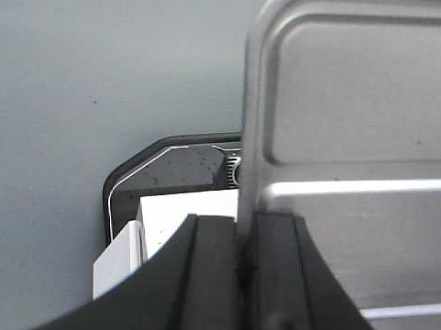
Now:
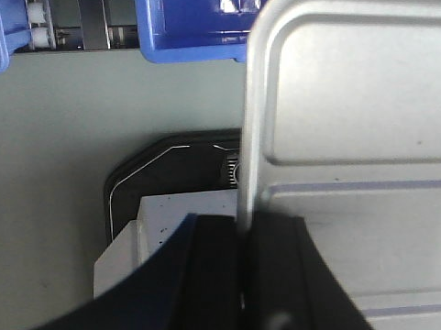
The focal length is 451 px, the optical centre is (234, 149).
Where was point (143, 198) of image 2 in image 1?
[142, 198]
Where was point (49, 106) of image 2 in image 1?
[48, 107]
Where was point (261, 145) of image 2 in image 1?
moved
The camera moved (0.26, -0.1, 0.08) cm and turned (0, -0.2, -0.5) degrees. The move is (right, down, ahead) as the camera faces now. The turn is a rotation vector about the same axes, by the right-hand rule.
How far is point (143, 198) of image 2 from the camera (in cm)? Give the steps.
In image 1: (142, 198)
Lens distortion: small
With the camera's turn undone = (142, 198) rotated by (0, 0.2, 0.5) degrees = (143, 197)
Disparity in y = 197 - 198 = -1 px, too small to triangulate
Estimated depth ≈ 93.7 cm
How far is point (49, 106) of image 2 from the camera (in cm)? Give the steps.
In image 1: (48, 107)
Lens distortion: small
With the camera's turn undone = (48, 107) rotated by (0, 0.2, 0.5) degrees = (50, 105)
Disparity in x = 50 - 49 = 1 px, too small to triangulate
Estimated depth ≈ 91.5 cm
